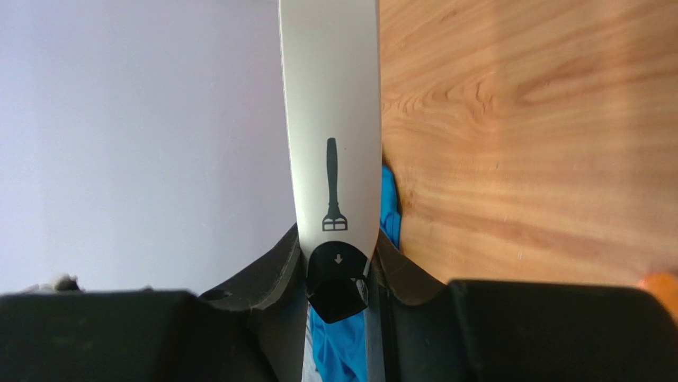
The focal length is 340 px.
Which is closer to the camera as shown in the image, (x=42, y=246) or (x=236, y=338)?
(x=236, y=338)

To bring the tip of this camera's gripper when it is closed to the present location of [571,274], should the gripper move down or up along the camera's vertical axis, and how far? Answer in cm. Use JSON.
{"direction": "down", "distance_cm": 3.2}

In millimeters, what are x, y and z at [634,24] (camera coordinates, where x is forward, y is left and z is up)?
(165, -146, 80)

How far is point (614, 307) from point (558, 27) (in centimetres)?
22.6

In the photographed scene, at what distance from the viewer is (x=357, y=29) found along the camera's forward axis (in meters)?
0.101

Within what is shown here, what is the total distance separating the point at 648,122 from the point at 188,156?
72.4cm

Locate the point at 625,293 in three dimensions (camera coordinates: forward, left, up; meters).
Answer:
(0.034, -0.029, -0.010)

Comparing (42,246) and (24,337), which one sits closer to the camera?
(24,337)

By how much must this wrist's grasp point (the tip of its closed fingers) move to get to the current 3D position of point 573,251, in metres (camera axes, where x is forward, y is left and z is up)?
(0.045, -0.138, -0.018)

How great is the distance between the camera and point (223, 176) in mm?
745

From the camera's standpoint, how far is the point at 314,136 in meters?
0.105

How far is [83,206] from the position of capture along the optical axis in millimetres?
671

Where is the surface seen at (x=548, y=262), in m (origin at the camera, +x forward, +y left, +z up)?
(0.210, -0.133, -0.045)

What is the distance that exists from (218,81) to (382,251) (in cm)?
71.3

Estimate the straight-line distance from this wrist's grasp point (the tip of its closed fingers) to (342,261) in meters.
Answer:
0.041

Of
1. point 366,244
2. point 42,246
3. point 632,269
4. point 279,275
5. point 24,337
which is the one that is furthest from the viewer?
point 42,246

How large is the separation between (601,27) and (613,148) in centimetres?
6.5

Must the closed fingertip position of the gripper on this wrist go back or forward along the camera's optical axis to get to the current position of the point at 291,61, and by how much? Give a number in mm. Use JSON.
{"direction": "back", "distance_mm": 48}

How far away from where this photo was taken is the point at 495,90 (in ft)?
0.820

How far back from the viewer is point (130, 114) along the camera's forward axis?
67.9 cm

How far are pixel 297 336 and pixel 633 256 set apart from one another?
0.170 metres

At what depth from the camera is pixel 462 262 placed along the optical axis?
0.287 meters

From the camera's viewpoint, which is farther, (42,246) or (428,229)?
(42,246)

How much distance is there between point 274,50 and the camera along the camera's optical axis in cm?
74.8

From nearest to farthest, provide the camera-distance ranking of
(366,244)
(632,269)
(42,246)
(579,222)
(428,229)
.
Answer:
1. (366,244)
2. (632,269)
3. (579,222)
4. (428,229)
5. (42,246)

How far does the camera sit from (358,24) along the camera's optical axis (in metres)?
0.101
